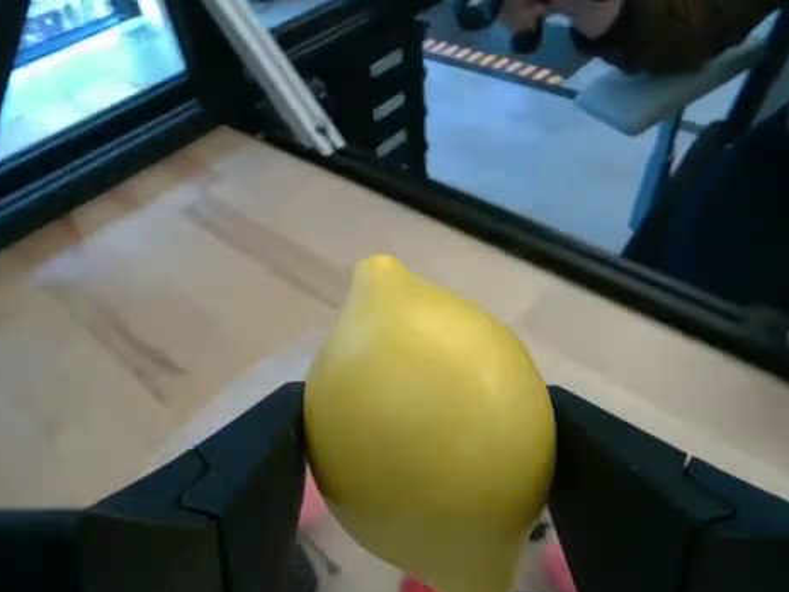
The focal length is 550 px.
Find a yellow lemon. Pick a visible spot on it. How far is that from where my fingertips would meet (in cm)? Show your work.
Where the fingertips would meet: at (425, 407), depth: about 11.0 cm
Yellow lemon: at (431, 446), depth: about 8.1 cm
Ahead = object depth - fingertip depth = 8.1 - 11.0 = -2.9 cm
Right of the fingertips: about -0.2 cm
Down from the fingertips: about 0.1 cm
Straight-line distance = sqrt(ahead^2 + right^2 + down^2) = sqrt((-2.9)^2 + (-0.2)^2 + 0.1^2) = 2.9 cm
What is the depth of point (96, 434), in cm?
26.0
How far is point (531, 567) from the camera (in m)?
0.19
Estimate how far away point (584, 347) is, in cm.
27.0
